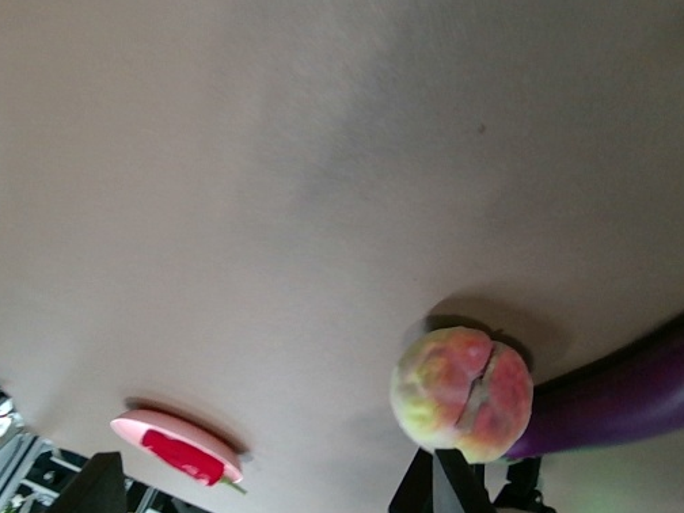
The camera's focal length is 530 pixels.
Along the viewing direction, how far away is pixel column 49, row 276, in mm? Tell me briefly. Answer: The depth is 457 mm.
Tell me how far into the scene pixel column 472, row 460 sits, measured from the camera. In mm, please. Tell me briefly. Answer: Roughly 287 mm.
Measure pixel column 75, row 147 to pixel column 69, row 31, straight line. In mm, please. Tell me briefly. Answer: Looks like 82 mm.
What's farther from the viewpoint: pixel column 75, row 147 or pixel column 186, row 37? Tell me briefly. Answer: That would be pixel column 75, row 147.
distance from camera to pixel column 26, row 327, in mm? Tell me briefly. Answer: Estimated at 601 mm.
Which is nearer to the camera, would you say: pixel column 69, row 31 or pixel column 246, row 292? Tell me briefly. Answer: Pixel column 69, row 31 is the nearer one.
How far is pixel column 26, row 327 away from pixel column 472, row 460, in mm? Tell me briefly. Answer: My estimate is 547 mm.
